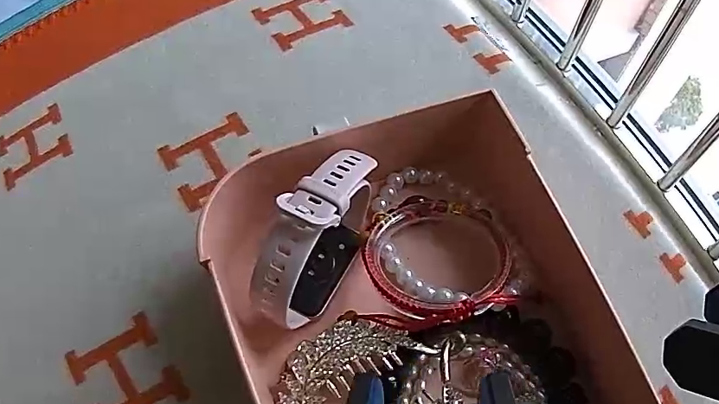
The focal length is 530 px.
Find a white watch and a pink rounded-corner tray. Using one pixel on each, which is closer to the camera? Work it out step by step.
White watch: at (326, 200), depth ≈ 18.0 cm
Pink rounded-corner tray: at (470, 137), depth ≈ 23.8 cm
Compare the depths: 18.0 < 23.8
Closer: white watch
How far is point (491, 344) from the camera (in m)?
0.218
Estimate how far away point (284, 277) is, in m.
0.173
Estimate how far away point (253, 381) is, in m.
0.164
